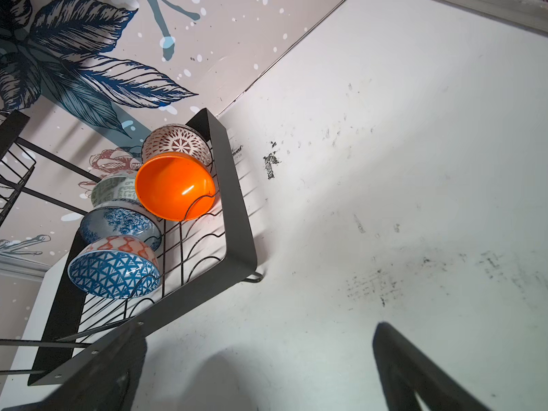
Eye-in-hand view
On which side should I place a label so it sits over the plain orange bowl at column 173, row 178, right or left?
left
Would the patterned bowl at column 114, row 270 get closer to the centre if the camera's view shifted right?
no
